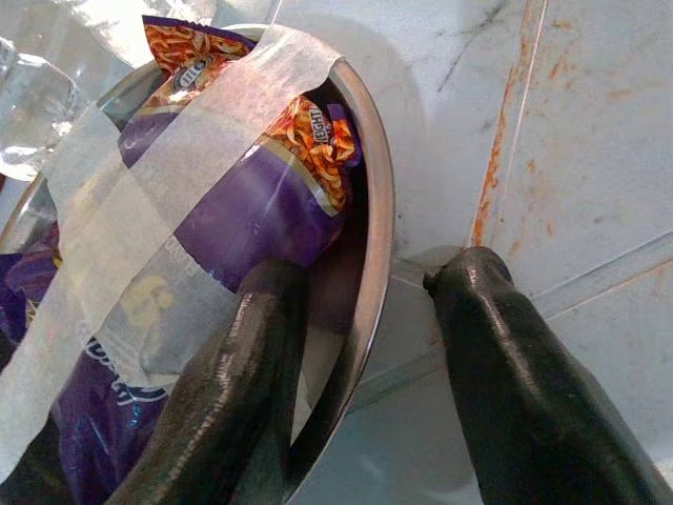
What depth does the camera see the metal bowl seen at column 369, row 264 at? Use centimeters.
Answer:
About 9.2 cm
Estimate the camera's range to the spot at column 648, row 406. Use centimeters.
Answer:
About 7.9 cm
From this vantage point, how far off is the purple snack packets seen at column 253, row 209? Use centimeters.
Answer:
About 10.1 cm
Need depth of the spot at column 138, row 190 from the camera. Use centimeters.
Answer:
About 11.9 cm
